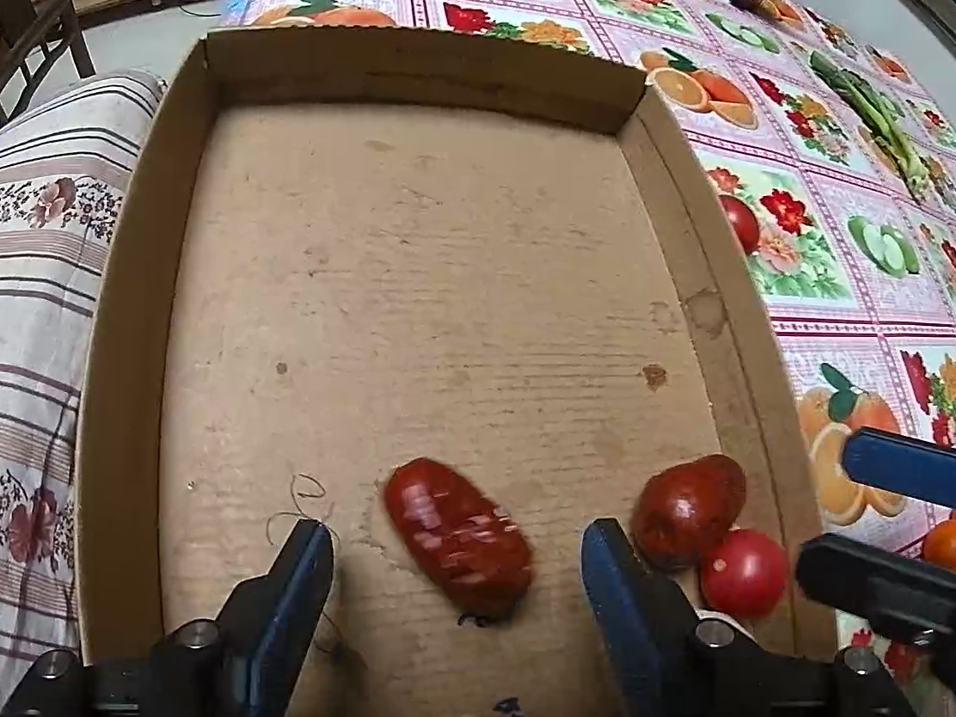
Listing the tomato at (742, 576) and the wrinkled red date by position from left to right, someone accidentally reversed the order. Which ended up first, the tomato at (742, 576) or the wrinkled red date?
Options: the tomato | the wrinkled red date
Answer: the tomato
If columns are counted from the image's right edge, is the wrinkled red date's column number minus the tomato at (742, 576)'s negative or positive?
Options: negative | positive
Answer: positive
